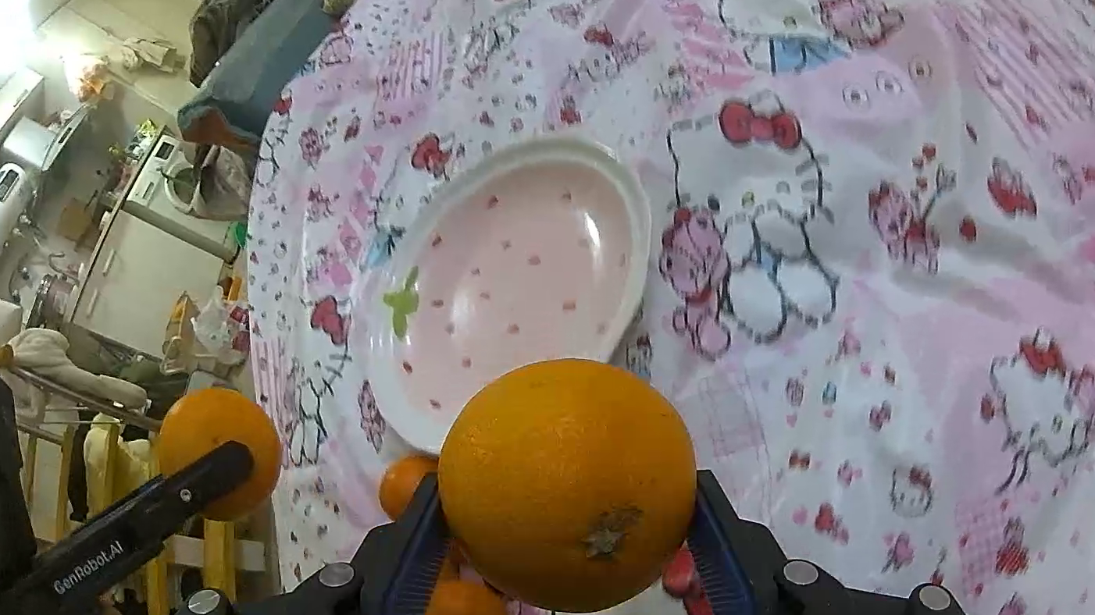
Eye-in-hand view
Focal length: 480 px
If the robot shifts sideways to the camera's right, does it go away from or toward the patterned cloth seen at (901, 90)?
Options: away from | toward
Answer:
toward
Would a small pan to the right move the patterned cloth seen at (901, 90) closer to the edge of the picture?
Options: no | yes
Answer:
no
